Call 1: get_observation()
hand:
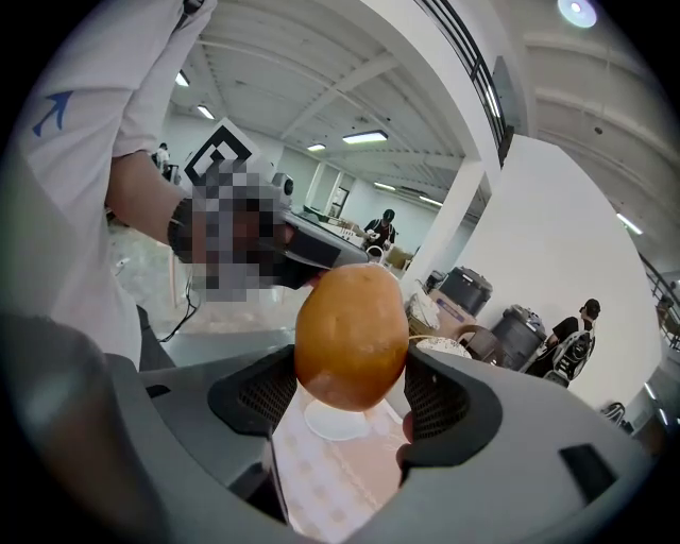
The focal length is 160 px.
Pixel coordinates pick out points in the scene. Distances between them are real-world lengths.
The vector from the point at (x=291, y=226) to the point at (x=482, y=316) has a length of 2.71 m.
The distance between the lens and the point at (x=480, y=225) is 1.93 m.
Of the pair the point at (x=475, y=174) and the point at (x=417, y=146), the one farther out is the point at (x=417, y=146).
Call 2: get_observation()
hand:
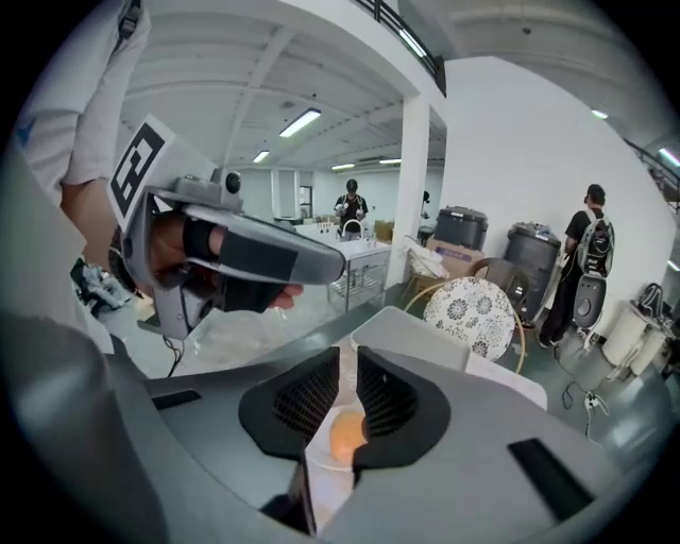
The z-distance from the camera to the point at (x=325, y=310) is 1.91 m.
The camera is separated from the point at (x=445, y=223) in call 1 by 1.63 m.
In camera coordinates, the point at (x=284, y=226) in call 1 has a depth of 0.14 m.
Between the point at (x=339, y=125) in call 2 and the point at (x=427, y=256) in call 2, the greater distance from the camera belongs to the point at (x=339, y=125) in call 2.
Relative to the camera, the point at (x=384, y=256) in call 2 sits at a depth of 1.87 m.
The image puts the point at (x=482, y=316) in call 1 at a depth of 1.82 m.
